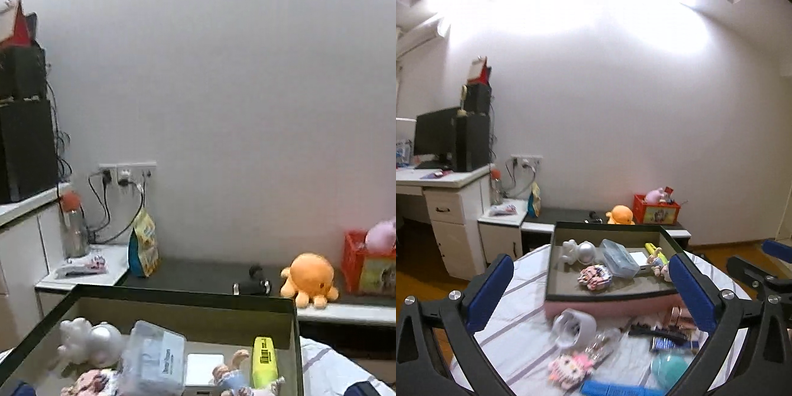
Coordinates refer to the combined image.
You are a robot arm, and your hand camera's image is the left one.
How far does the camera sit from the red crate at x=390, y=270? roughly 1.068 m
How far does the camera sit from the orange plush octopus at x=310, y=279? roughly 1.052 m
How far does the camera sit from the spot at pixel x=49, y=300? roughly 1.160 m
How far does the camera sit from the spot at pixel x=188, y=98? roughly 1.296 m
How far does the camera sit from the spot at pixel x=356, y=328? roughly 0.981 m
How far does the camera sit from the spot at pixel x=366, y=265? roughly 1.083 m
